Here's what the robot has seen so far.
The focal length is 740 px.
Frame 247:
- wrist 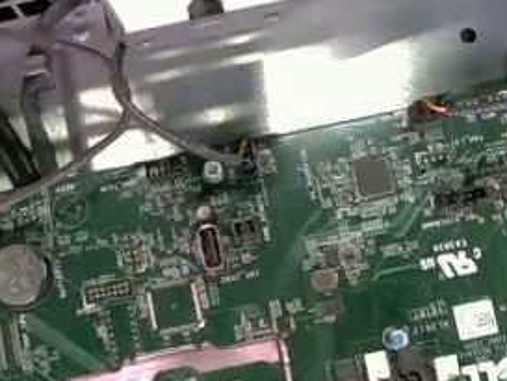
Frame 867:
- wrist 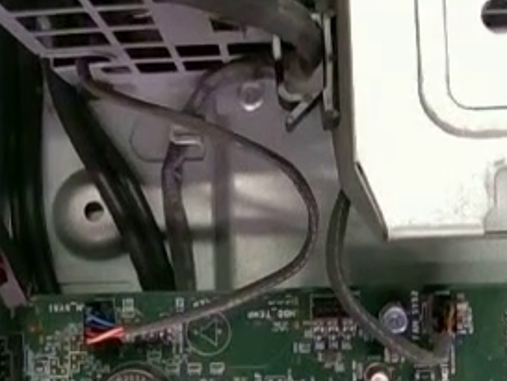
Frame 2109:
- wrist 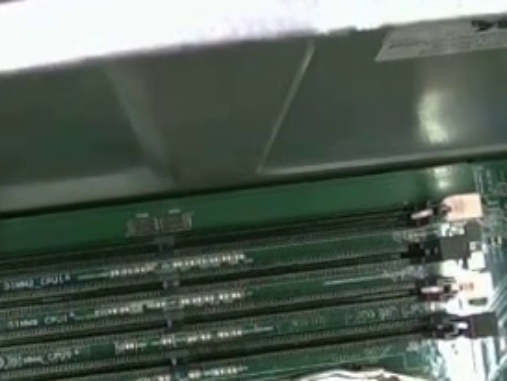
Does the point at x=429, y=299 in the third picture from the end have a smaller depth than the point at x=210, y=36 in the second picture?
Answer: no
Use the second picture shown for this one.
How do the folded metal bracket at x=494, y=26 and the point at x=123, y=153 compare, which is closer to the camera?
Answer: folded metal bracket at x=494, y=26
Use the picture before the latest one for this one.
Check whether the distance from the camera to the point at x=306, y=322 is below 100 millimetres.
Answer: no
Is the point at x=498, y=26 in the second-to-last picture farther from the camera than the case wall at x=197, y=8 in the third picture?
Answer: yes
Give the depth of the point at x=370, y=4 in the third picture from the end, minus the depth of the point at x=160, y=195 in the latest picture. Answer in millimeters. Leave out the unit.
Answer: 79
